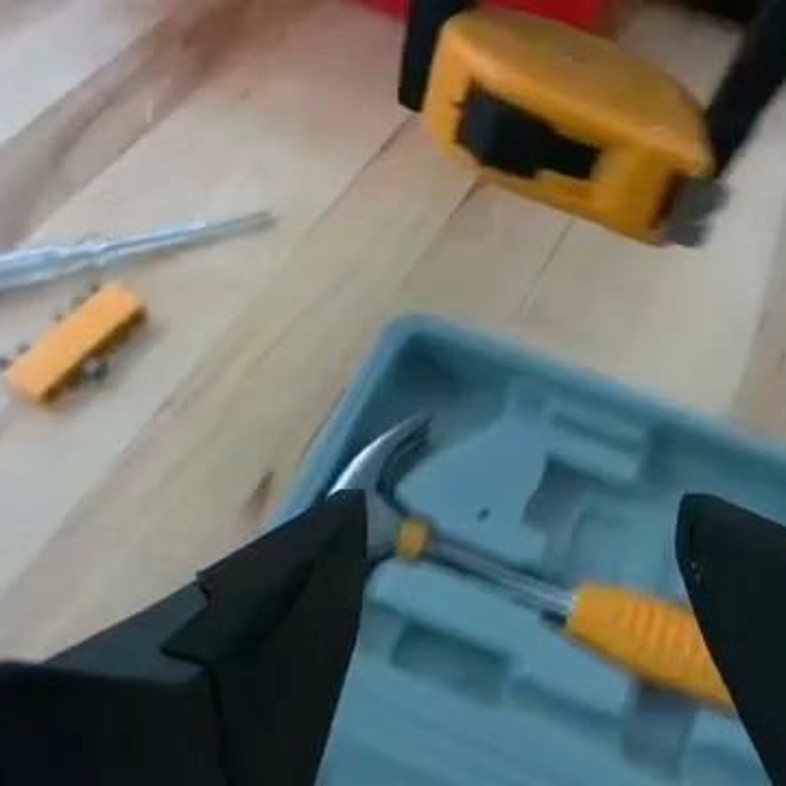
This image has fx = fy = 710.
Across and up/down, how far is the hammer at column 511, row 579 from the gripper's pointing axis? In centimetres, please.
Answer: right: 0.1 cm; down: 6.7 cm
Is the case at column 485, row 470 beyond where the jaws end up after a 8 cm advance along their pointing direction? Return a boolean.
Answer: true
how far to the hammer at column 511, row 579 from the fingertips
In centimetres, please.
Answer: 10.7 cm
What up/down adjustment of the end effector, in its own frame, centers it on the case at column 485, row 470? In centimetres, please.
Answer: down: 4.4 cm
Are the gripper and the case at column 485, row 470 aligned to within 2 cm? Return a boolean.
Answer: false
